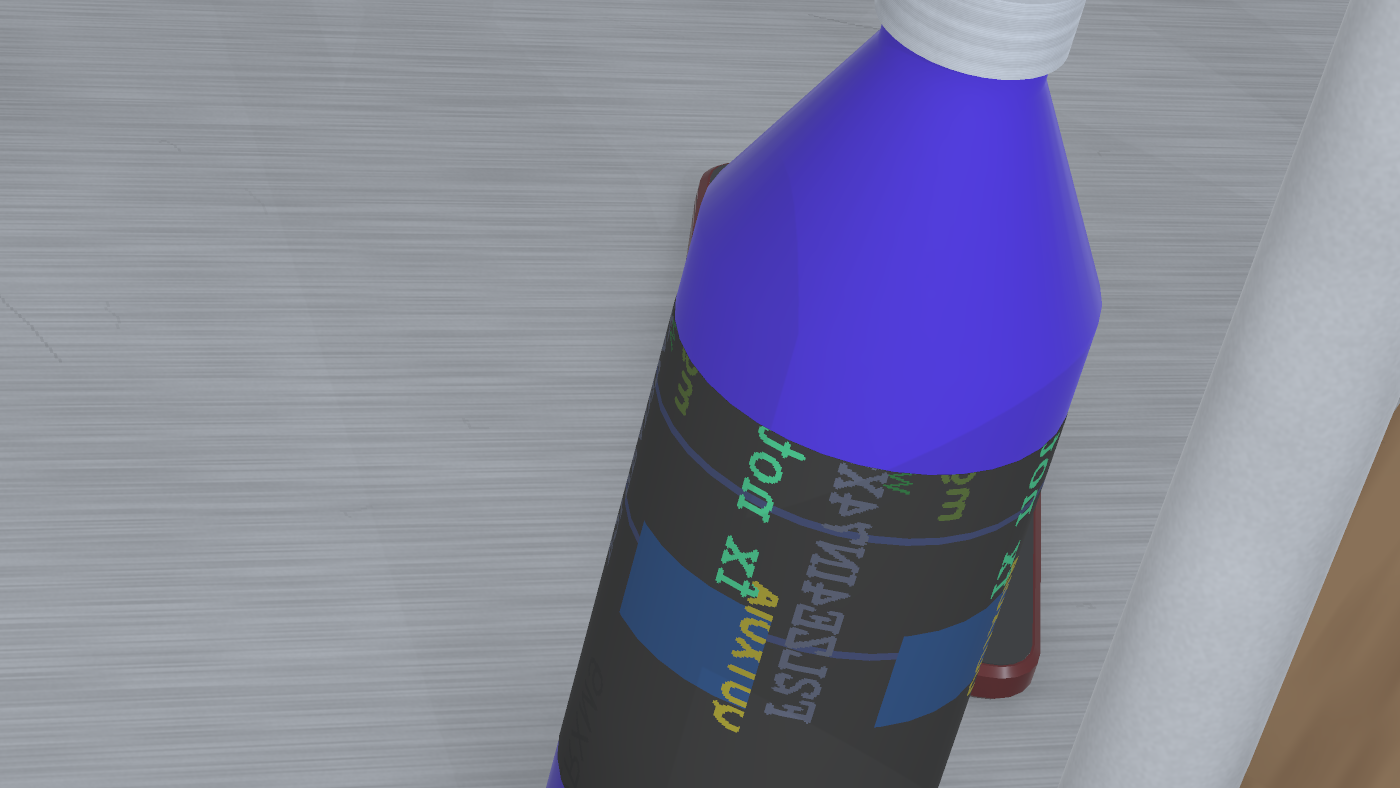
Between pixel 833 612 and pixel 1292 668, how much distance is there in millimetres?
155

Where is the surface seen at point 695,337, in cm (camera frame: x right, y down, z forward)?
(-0.1, -0.9, 57.7)

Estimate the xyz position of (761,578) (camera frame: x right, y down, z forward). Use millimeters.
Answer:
(10, 29, 582)

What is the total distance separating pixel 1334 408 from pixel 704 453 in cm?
20.7

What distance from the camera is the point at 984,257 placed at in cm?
55.6

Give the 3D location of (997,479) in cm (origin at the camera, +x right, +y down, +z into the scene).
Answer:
(4.6, 1.3, 57.6)

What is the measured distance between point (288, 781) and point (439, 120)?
0.727 feet

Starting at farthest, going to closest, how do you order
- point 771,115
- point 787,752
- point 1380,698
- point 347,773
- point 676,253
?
point 771,115, point 676,253, point 347,773, point 787,752, point 1380,698

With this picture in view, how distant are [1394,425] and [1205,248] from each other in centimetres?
37.3

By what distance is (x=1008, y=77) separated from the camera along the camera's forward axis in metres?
0.547

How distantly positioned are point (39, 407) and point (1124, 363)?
237 mm

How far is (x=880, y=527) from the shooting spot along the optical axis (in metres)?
0.573

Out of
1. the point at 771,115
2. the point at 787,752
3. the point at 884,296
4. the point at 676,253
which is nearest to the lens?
the point at 884,296

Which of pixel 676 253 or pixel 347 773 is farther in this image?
pixel 676 253

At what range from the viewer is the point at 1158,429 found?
2.587 ft

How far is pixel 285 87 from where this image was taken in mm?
821

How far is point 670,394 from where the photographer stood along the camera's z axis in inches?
23.08

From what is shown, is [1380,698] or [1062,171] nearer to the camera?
[1380,698]

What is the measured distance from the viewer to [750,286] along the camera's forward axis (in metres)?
0.563

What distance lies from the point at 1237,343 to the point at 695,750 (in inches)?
9.17

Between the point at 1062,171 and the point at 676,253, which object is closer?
the point at 1062,171

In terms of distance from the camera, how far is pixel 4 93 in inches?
31.27

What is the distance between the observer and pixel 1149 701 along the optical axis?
40.8cm
